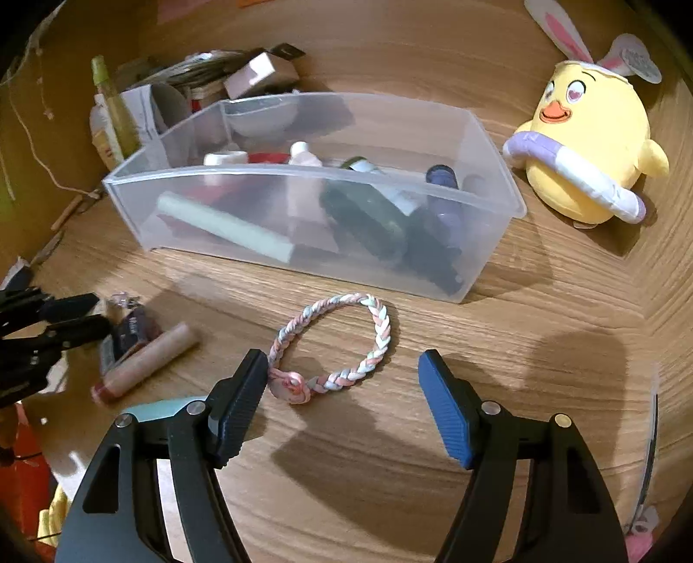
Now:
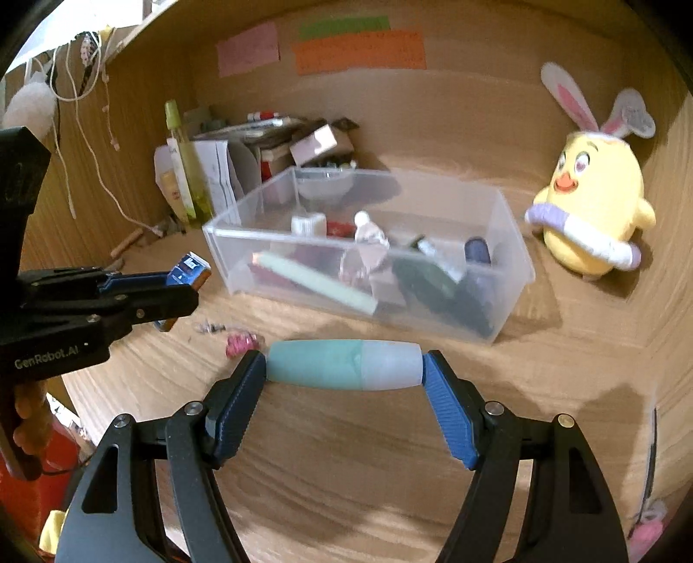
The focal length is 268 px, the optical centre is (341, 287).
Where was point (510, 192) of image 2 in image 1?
[486, 122]
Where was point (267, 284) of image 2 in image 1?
[181, 236]
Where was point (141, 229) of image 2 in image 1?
[80, 196]
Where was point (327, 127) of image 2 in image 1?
[264, 54]
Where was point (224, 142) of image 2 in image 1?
[147, 85]
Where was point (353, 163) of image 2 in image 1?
[296, 90]
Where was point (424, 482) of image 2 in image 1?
[363, 500]
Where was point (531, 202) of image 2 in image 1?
[511, 134]
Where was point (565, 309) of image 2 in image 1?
[554, 261]
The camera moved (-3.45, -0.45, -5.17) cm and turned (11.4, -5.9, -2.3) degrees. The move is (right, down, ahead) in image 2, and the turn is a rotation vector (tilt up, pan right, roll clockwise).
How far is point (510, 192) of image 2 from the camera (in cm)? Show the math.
Same point in image 1: (486, 122)
Lens distortion: too large to triangulate
Depth ≈ 33.2 cm
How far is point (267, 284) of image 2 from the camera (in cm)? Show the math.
Same point in image 1: (181, 236)
Lens distortion: too large to triangulate
Depth ≈ 23.5 cm
